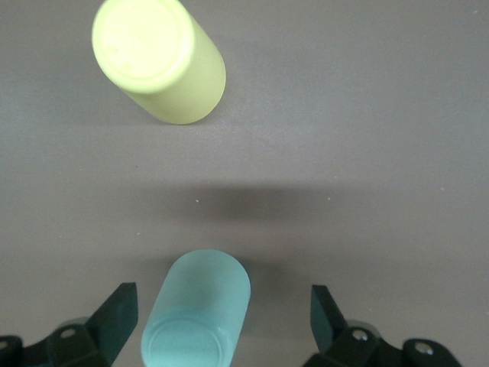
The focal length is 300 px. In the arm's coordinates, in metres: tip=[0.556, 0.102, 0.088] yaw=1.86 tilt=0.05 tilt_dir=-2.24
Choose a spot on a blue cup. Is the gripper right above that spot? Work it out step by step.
Blue cup: pixel (192, 329)
Going straight down, the gripper lands at: (235, 247)
Offset right in the picture ≈ -0.020 m
Offset up in the picture ≈ -0.021 m
Picture right, in the arm's axes = (cos(yaw), sin(yaw)) = (cos(1.86), sin(1.86)) = (-0.285, 0.958)
Picture up, in the arm's axes = (-sin(yaw), cos(yaw)) = (-0.958, -0.285)
Move = offset right × picture right + offset up × picture up = -0.020 × (-0.285, 0.958) + (-0.021) × (-0.958, -0.285) = (0.026, -0.013) m
New position = tip + move = (0.556, 0.102) + (0.026, -0.013) = (0.582, 0.089) m
Distance to move = √(0.026² + (-0.013)²) = 0.029 m
Lined up (within 0.02 m)? 0.029 ≥ 0.02, so no
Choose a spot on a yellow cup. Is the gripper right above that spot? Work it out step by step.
Yellow cup: pixel (155, 53)
Going straight down, the gripper lands at: (235, 247)
Offset right in the picture ≈ -0.036 m
Offset up in the picture ≈ 0.131 m
Picture right, in the arm's axes = (cos(yaw), sin(yaw)) = (cos(1.86), sin(1.86)) = (-0.285, 0.958)
Picture up, in the arm's axes = (-sin(yaw), cos(yaw)) = (-0.958, -0.285)
Move = offset right × picture right + offset up × picture up = -0.036 × (-0.285, 0.958) + 0.131 × (-0.958, -0.285) = (-0.115, -0.072) m
New position = tip + move = (0.556, 0.102) + (-0.115, -0.072) = (0.441, 0.030) m
Distance to move = √((-0.115)² + (-0.072)²) = 0.136 m
Lined up (within 0.02 m)? 0.136 ≥ 0.02, so no
